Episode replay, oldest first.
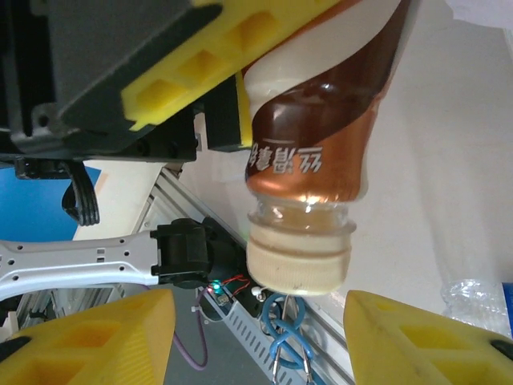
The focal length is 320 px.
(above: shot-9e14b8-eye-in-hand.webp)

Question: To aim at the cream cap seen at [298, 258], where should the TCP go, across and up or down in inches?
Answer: 0.4 inches right and 1.0 inches up

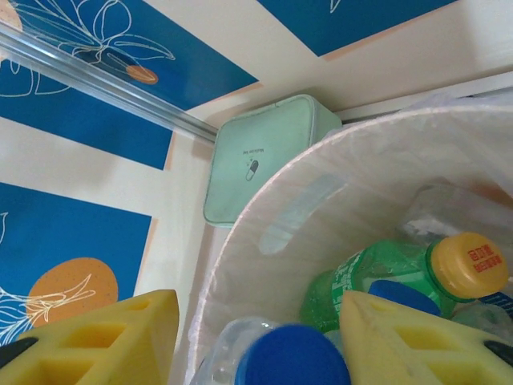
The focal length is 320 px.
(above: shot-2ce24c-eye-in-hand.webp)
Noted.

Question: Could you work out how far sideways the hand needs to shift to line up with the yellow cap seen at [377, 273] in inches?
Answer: 2.7 inches right

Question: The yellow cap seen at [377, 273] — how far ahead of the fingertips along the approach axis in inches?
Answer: 2.8 inches

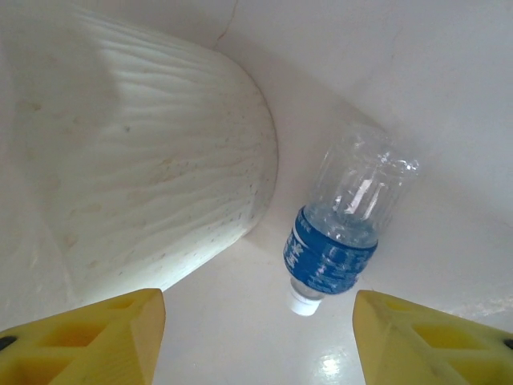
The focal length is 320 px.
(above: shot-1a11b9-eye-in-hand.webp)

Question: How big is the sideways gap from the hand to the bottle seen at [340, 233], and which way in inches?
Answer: 2.3 inches right

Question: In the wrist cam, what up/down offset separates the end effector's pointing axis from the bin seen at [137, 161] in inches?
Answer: 0.5 inches up

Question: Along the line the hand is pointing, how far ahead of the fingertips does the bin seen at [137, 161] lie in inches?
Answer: 3.4 inches

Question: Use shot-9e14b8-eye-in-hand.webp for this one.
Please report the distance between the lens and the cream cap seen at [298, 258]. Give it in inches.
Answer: 3.0 inches

